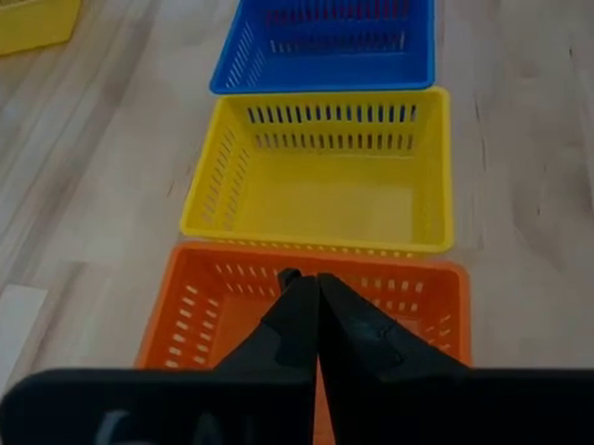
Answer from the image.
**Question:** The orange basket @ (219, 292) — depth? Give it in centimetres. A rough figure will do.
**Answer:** 26

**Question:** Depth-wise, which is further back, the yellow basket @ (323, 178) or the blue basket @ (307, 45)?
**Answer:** blue basket

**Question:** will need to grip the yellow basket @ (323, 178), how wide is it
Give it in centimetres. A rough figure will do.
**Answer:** 15

